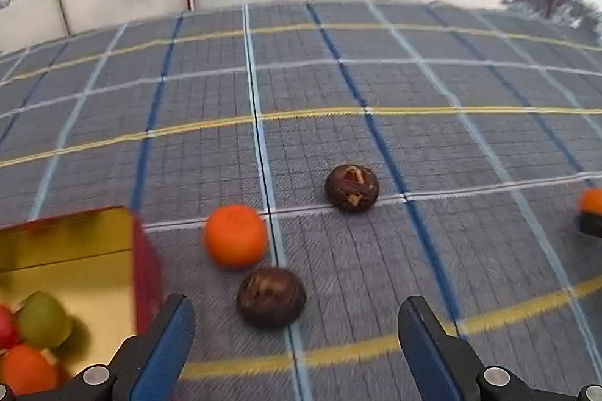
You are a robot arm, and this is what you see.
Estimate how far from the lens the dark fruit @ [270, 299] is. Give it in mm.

204 mm

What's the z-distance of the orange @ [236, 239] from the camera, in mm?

223 mm

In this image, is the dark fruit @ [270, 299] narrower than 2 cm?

nope

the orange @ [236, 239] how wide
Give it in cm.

3.9 cm

